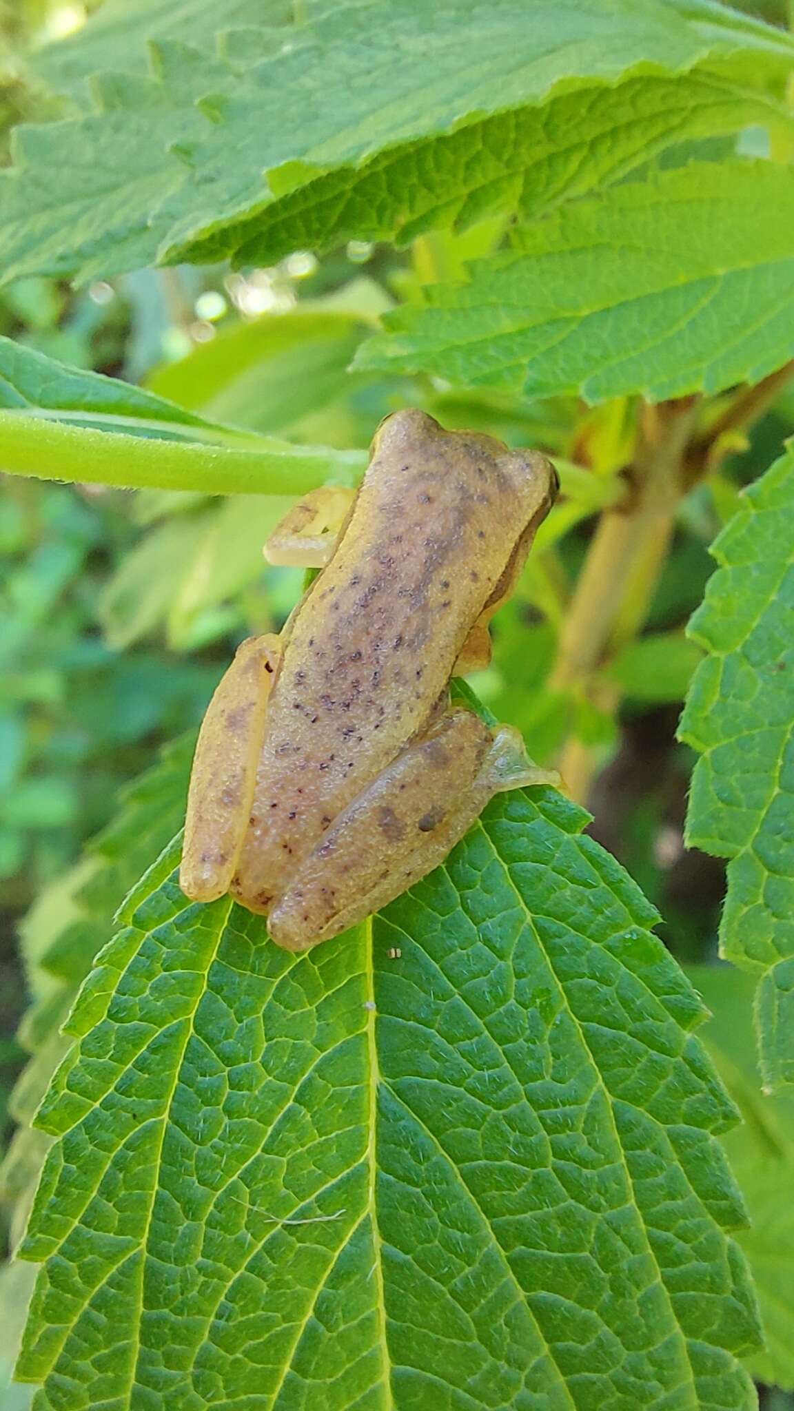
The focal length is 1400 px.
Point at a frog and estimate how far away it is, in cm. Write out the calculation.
Position in the image: (366, 687)
Opposite edges: (269, 933), (472, 433)
Span in the image = √((472 − 269)² + (933 − 433)²) = 540 px
Real span ≈ 2.6 cm
Distance = focal length × real span / span in the image = 1400 × 2.6 / 540 = 6.7 cm
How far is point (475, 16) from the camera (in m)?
0.061
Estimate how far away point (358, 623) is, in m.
0.068
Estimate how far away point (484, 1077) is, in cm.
5.6
